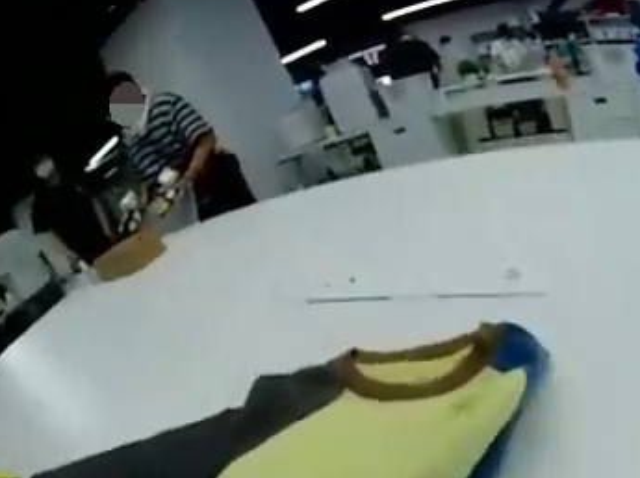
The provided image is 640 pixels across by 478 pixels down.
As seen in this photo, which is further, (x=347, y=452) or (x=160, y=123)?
(x=160, y=123)

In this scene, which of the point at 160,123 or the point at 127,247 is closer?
the point at 127,247

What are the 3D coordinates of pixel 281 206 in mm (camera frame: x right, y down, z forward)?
(-106, -92, 1090)

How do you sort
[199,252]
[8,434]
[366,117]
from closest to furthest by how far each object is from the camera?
[8,434] → [199,252] → [366,117]

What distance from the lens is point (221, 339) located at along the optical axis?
0.485 metres

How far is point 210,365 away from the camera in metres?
0.434

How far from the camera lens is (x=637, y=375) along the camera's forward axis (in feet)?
0.639

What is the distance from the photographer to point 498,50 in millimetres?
4479

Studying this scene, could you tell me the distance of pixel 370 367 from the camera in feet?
1.013

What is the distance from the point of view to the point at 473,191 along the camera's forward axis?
24.65 inches

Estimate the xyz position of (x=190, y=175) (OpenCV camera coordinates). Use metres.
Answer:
(-0.519, -0.279, 1.539)

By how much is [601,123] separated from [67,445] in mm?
2396

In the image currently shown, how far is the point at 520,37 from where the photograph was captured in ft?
14.233

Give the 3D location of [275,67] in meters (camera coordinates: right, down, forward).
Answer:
(-0.390, -1.626, 3.416)

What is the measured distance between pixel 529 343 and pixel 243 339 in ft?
1.079

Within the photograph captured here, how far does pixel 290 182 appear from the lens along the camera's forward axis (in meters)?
3.076

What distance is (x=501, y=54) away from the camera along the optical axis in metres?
4.462

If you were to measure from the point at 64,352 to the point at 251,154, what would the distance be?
2.287m

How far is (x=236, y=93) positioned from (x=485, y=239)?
2.878 meters

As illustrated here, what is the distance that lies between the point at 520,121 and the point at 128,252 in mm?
4274

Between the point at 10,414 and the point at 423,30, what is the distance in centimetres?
591.3

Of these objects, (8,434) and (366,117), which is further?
(366,117)

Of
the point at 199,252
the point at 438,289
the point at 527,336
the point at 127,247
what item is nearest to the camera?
the point at 527,336
